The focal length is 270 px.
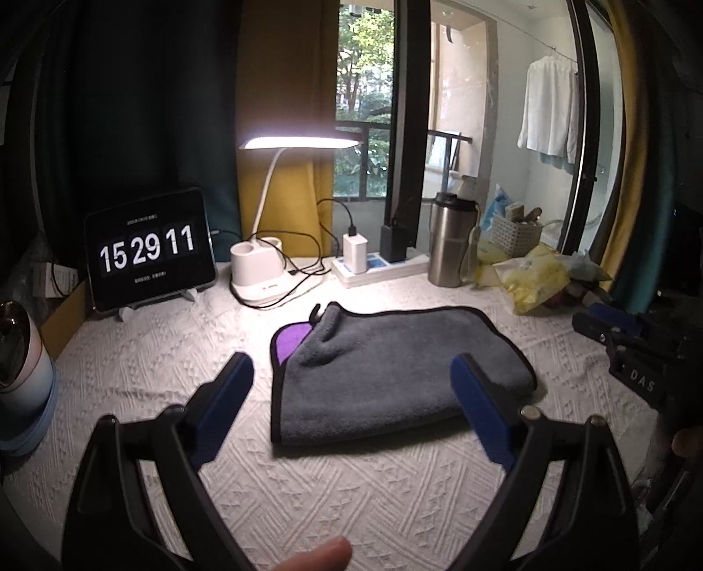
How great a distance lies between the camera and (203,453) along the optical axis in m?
0.064

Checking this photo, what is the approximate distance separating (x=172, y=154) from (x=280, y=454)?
0.488m

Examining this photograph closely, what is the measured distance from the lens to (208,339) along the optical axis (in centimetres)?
33.0

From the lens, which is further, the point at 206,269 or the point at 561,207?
the point at 561,207

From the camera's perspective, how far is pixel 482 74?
5.209 feet

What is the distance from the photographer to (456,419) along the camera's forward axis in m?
0.242

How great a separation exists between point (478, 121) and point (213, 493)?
265.3cm

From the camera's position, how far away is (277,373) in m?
0.283

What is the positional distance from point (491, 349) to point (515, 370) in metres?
0.053

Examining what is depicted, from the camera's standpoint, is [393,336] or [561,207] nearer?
[393,336]

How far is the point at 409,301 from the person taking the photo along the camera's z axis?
439mm

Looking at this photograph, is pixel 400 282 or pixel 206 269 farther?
pixel 400 282

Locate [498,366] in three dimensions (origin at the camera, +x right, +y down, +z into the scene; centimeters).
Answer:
(18.0, 9.9, 27.7)

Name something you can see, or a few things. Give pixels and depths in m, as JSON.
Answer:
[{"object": "tablet clock", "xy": [150, 255], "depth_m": 0.371}, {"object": "grey towel", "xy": [387, 374], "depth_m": 0.290}, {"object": "power strip", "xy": [378, 264], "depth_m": 0.499}, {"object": "lit desk lamp", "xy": [273, 272], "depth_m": 0.456}]

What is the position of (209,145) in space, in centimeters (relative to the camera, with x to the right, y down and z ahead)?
(-24.2, -24.1, 37.6)

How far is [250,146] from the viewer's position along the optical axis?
24.2 centimetres

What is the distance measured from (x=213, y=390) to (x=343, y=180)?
7.230 ft

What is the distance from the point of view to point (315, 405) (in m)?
0.243
